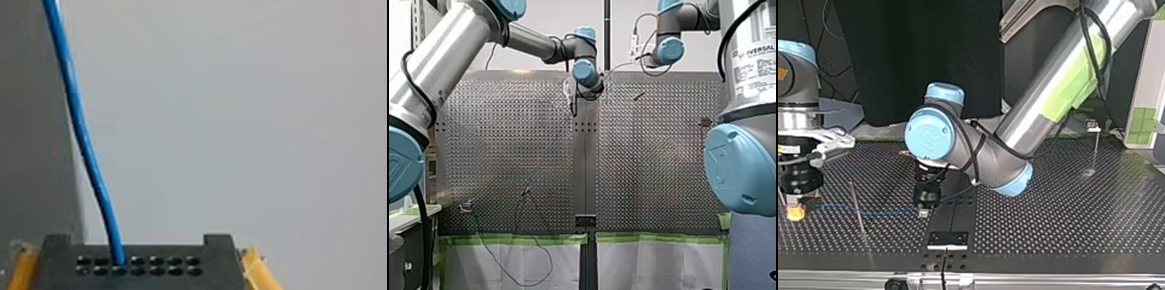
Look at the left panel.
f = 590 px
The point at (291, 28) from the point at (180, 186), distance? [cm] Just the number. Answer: 32.9
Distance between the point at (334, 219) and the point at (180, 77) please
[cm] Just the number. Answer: 45.6
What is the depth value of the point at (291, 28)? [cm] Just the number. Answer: 103.4
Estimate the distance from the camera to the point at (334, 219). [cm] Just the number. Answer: 122.3
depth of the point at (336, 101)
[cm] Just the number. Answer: 111.9
